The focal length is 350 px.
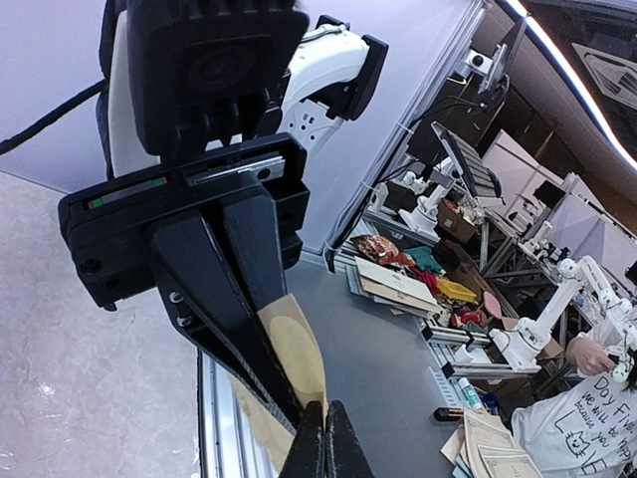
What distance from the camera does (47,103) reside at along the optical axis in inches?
19.67

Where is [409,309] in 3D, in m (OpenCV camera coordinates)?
(0.216, 0.166, 0.816)

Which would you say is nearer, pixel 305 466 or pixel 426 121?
pixel 305 466

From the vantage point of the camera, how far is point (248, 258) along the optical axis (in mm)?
106

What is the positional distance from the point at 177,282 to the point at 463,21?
0.77 m

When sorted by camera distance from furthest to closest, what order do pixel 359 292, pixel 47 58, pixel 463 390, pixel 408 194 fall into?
pixel 408 194, pixel 359 292, pixel 463 390, pixel 47 58

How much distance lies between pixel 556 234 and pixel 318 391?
3.85 m

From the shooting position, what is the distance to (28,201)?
1.545ft

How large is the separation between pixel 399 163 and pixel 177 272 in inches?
27.64

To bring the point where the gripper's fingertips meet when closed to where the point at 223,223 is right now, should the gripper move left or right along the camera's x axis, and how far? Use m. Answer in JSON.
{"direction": "left", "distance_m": 0.031}

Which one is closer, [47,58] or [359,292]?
[47,58]

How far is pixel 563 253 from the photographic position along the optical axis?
10.013 feet

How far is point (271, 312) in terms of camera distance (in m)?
0.10

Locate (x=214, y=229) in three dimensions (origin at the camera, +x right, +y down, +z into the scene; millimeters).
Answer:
(-34, -3, 111)

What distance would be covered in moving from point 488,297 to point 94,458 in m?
3.05

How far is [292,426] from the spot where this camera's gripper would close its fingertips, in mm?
13

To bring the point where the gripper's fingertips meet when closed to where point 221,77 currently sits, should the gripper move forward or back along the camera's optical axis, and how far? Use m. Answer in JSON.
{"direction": "back", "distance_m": 0.027}

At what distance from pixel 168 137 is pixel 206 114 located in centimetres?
1.1

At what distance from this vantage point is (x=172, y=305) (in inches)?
4.67

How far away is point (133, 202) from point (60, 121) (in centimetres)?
62.6

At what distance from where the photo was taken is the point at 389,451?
454 mm

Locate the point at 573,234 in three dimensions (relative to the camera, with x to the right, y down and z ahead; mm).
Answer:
(2612, -56, 2963)

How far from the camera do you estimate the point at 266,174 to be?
141 mm

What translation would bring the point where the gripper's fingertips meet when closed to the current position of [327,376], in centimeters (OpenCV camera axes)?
(1.3, 16.7, 43.9)

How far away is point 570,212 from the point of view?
2944mm

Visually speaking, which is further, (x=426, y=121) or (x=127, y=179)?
(x=426, y=121)

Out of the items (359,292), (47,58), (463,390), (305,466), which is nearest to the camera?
(305,466)
